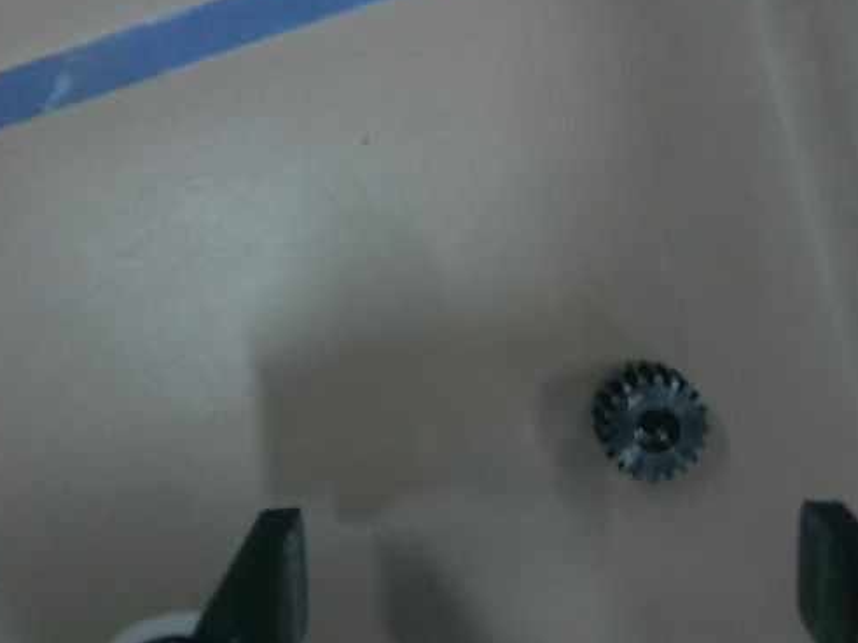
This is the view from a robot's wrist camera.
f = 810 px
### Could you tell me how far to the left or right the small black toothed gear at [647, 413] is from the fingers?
right by 2.1 cm

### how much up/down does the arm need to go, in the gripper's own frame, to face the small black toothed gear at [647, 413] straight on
up by 2.0 cm

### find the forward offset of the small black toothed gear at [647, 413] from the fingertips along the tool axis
0.7 cm

